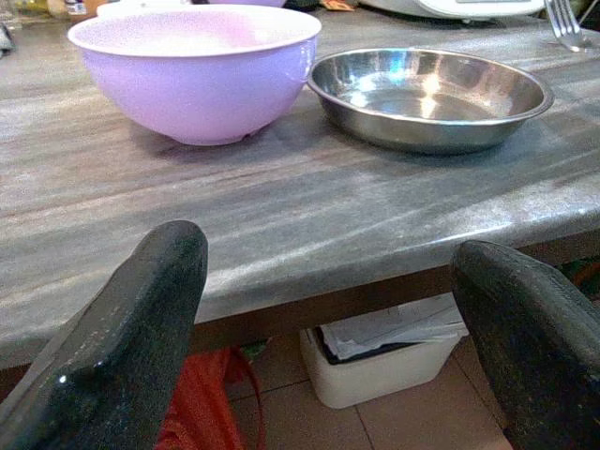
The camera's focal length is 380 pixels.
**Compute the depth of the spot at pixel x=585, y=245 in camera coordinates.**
Depth: 21.3 cm.

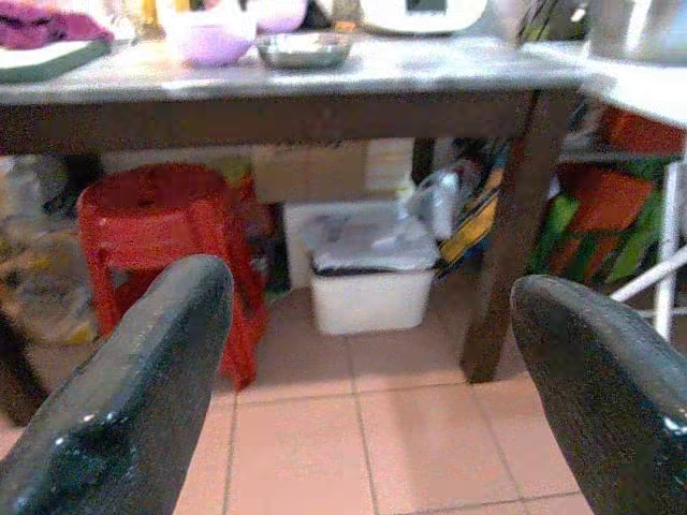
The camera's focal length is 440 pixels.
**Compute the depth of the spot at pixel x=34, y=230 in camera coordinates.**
Depth: 105.2 cm.

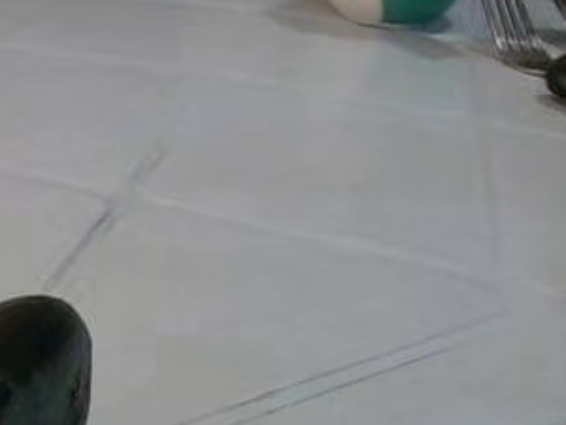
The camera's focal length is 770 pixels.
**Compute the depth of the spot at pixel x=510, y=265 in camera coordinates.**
Depth: 21.3 cm.

